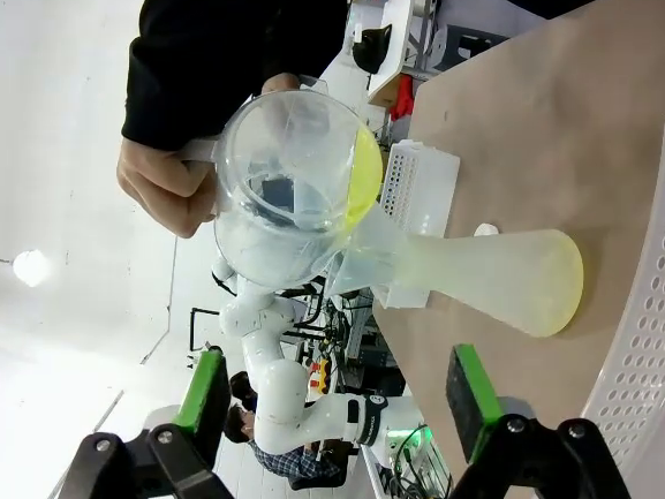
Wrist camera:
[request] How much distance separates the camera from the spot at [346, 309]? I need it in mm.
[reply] Estimated at 2128 mm.
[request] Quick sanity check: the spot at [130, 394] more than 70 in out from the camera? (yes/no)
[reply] Yes.
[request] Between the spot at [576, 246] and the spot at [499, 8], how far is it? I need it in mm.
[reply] It comes to 2456 mm.
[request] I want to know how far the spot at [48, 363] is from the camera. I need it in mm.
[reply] Maybe 3603 mm.
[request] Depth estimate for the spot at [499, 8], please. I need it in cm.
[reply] Approximately 214.1 cm.
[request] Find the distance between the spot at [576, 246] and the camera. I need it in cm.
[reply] Close to 35.3 cm.
